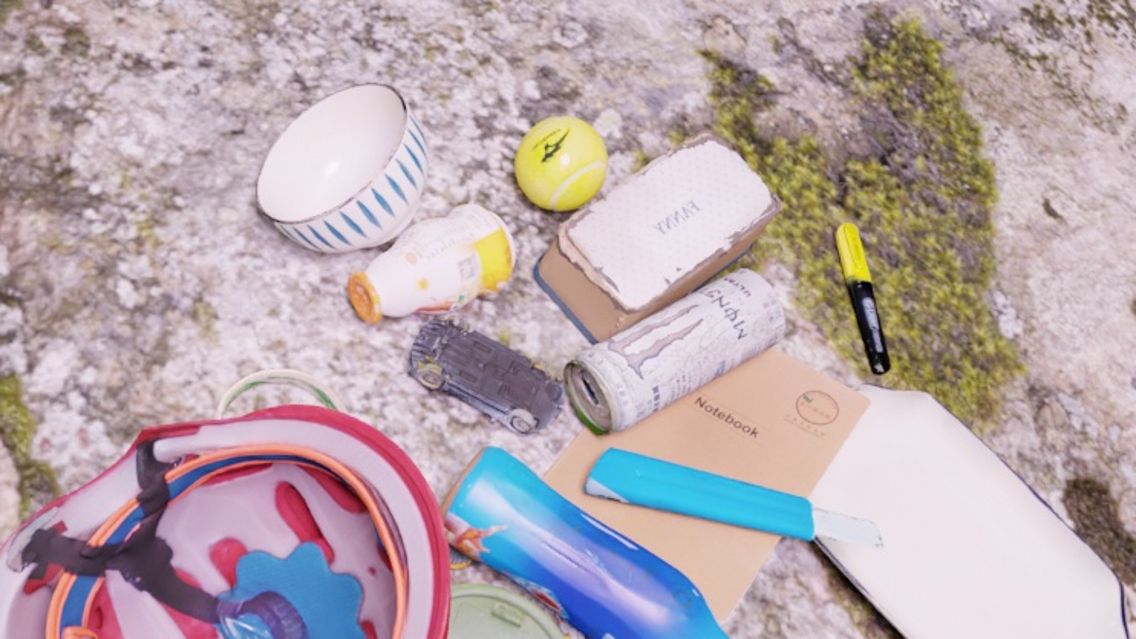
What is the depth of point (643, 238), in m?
0.949
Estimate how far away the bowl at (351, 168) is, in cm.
91.3
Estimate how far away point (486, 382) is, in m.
0.893
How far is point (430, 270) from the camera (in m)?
0.883
